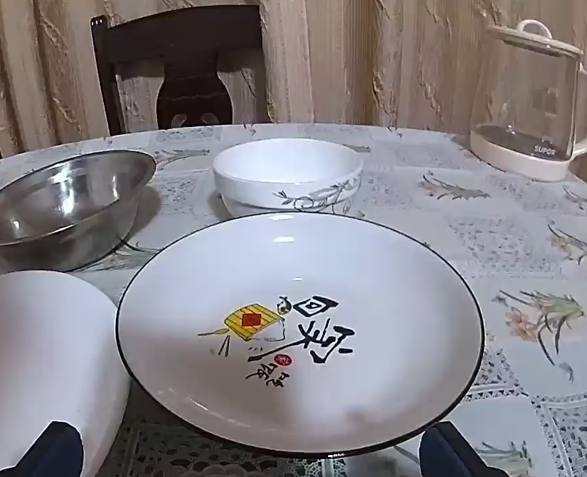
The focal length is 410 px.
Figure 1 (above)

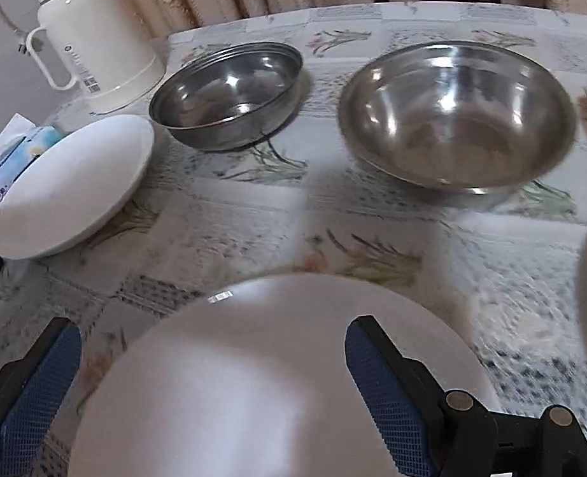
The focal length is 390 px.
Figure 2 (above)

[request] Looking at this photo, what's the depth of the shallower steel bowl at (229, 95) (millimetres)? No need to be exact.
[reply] 368 millimeters or so.
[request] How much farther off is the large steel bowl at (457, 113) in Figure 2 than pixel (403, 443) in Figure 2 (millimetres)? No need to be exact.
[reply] The large steel bowl at (457, 113) in Figure 2 sits 190 millimeters further back.
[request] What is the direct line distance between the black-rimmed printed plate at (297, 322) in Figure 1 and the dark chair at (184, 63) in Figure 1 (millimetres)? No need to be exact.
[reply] Roughly 705 millimeters in a straight line.
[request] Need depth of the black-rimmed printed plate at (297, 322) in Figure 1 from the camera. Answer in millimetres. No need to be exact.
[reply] The black-rimmed printed plate at (297, 322) in Figure 1 sits about 216 millimeters away.
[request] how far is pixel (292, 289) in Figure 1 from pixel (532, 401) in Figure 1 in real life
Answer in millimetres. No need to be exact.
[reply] Looks like 153 millimeters.
